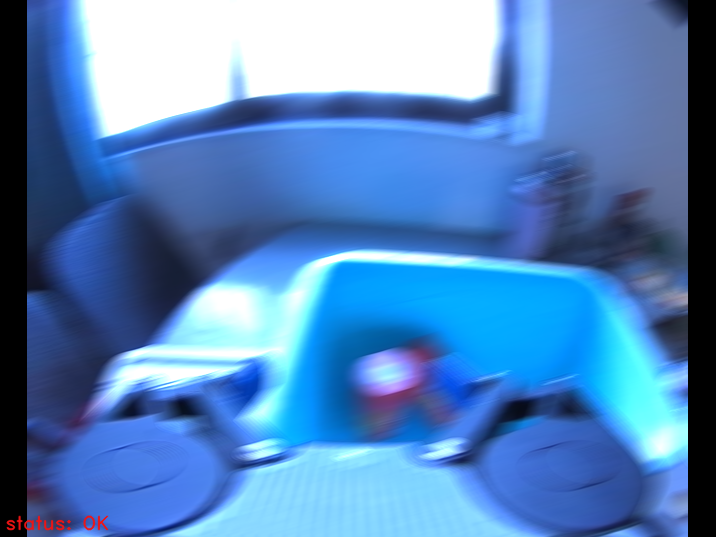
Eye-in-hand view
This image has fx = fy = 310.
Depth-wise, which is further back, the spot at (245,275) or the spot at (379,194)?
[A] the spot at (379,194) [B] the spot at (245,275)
[A]

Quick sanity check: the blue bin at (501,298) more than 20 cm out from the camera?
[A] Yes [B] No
[A]

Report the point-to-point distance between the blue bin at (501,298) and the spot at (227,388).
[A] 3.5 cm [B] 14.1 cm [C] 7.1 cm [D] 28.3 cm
[D]

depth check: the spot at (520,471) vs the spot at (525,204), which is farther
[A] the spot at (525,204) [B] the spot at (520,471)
[A]

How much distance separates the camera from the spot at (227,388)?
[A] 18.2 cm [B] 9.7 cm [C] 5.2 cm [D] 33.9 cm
[B]

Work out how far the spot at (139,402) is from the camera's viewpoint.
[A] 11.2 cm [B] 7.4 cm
[B]

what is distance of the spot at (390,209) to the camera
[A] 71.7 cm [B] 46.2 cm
[A]

